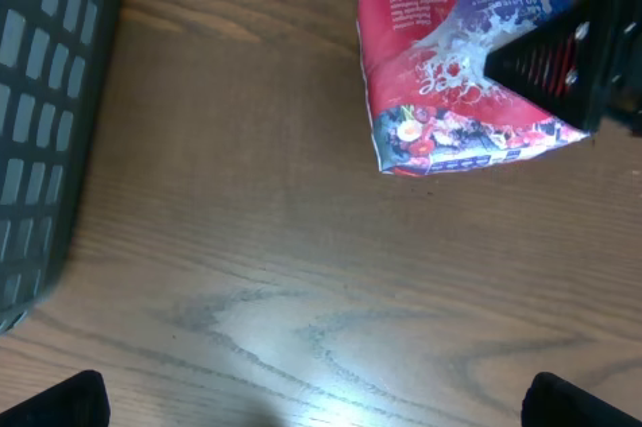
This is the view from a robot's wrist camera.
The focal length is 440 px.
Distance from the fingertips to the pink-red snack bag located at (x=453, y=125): 22.4 cm.
